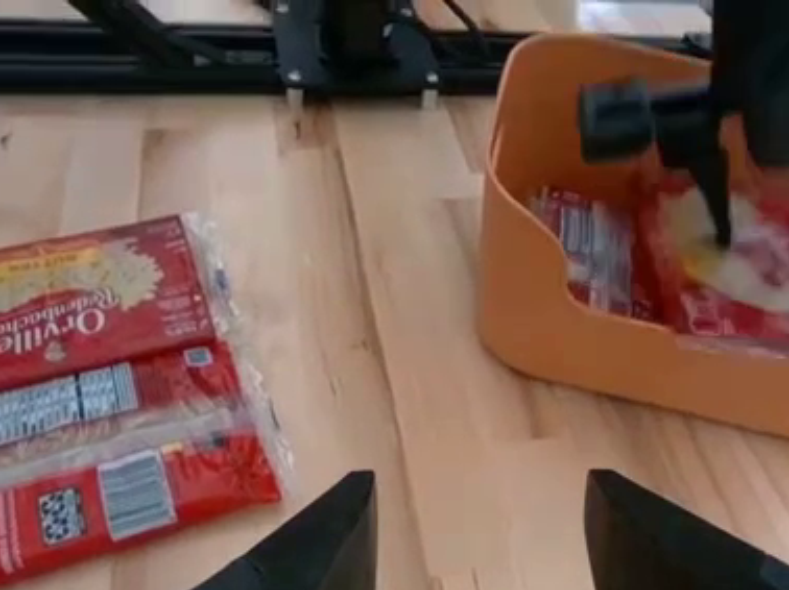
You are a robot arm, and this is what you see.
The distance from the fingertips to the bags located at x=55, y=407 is eleven inches.
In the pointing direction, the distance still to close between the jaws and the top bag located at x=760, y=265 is ten inches.
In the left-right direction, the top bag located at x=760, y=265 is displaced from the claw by seven inches right.
